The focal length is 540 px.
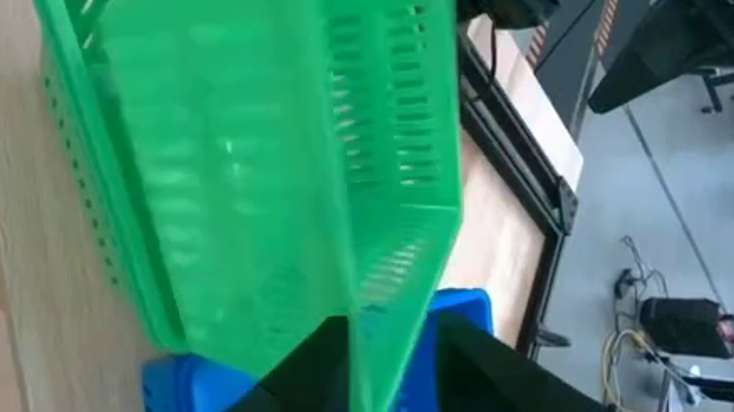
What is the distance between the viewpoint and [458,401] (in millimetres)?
88

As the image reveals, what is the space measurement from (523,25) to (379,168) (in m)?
0.336

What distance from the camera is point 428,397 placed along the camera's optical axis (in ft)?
0.905

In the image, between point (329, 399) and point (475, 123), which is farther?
point (475, 123)

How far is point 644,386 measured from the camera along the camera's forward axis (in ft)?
9.436

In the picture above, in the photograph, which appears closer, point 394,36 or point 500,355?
point 500,355

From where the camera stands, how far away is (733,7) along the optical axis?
0.941 feet

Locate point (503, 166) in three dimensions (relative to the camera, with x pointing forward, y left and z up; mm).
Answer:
(723, -176, 50)

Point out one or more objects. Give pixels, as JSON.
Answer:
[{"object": "green basket", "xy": [284, 159]}]

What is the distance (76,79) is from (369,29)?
136 millimetres

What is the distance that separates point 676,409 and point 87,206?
10.571ft

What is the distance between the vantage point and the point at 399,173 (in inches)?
10.39

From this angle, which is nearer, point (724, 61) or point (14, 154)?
point (14, 154)

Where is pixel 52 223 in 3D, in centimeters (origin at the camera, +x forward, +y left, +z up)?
(18.6, 11.2, -0.6)

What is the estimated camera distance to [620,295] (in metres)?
2.864

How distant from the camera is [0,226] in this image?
0.174 metres

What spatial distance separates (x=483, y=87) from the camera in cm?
68.4

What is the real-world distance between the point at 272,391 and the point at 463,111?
2.019 feet
